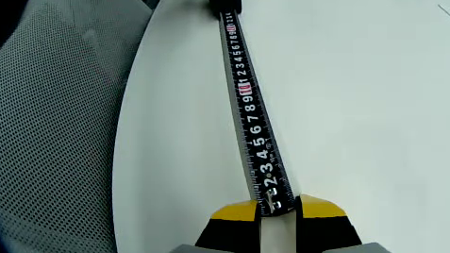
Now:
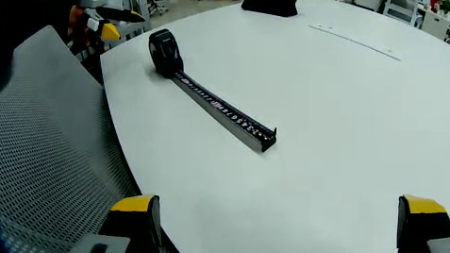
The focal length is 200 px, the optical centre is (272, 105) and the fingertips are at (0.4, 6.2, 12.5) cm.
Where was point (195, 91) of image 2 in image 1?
[232, 47]
